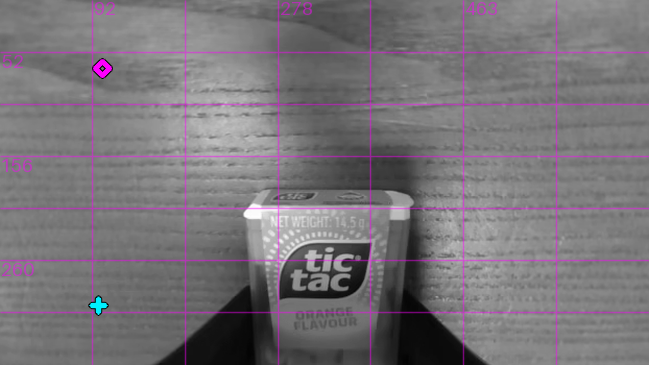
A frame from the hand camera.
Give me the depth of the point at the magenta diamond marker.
Its depth is about 8.3 cm.

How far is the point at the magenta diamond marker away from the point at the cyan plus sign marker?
approx 6.7 cm

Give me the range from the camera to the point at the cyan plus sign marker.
That's 9.7 cm.

